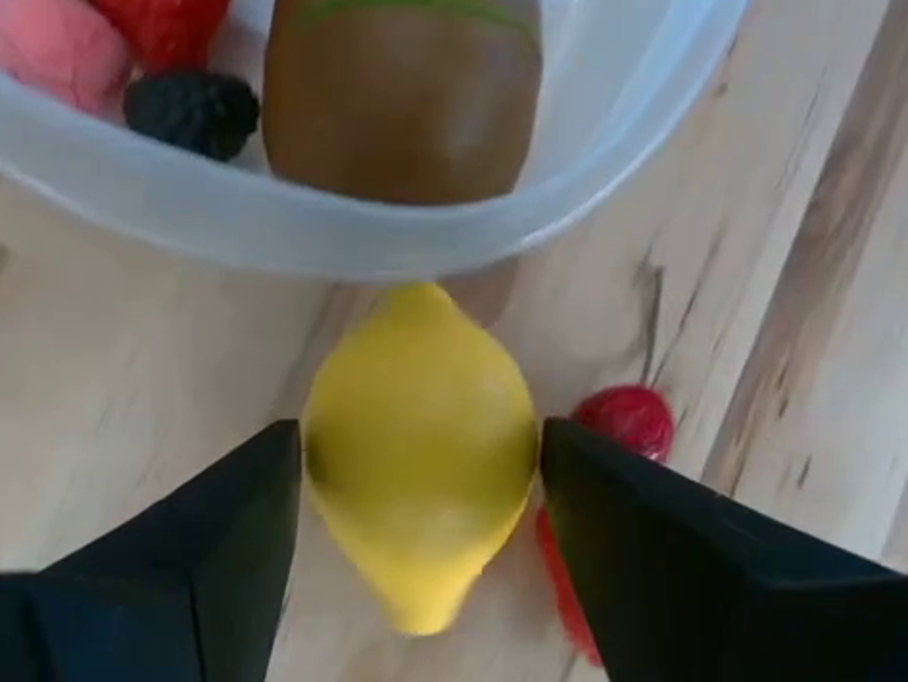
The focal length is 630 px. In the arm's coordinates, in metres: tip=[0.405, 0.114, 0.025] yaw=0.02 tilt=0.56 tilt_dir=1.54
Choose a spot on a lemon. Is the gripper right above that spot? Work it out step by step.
Lemon: at (421, 452)
Spot straight below the gripper: (431, 446)
Error right in the image ~ -0.003 m
Error up in the image ~ -0.001 m
Image right, in the arm's axes = (cos(yaw), sin(yaw)) = (cos(0.02), sin(0.02)) = (1.000, 0.020)
Image up, in the arm's axes = (-sin(yaw), cos(yaw)) = (-0.020, 1.000)
Move = error right * image right + error up * image up = -0.003 * (1.000, 0.020) + (-0.001) * (-0.020, 1.000) = (-0.003, -0.001) m
New position = tip + move = (0.405, 0.114) + (-0.003, -0.001) = (0.402, 0.113) m
Distance to move = sqrt((-0.003)**2 + (-0.001)**2) = 0.003 m
Lined up (within 0.02 m)? 0.003 < 0.02, so yes
